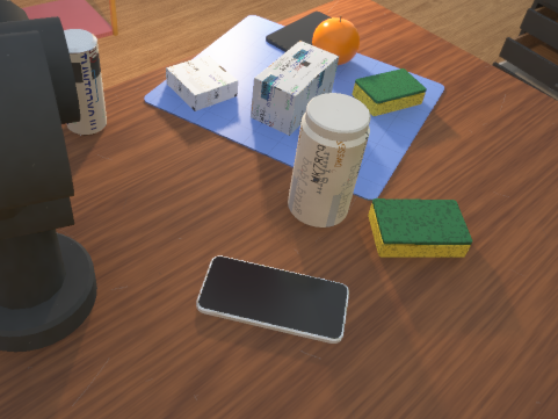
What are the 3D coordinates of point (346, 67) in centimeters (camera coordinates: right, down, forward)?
(11.1, -23.4, 98.0)

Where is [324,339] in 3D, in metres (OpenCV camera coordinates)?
(0.046, 0.133, 0.613)

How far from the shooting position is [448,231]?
27.79 inches

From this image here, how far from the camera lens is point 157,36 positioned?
2.117 meters

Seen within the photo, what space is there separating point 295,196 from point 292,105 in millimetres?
156

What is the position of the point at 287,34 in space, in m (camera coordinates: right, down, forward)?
(0.014, -0.302, 1.018)

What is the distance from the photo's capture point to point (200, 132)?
32.61 inches

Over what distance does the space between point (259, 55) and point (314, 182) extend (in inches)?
15.22

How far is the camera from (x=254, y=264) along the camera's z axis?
66.8 cm

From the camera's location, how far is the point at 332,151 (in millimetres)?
634

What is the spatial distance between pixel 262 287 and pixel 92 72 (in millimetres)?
344

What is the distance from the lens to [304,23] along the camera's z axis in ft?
3.443

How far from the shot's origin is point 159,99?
867 mm

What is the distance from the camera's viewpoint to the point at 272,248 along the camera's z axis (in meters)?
0.697

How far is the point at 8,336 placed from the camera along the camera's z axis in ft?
1.798

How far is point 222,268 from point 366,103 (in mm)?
382
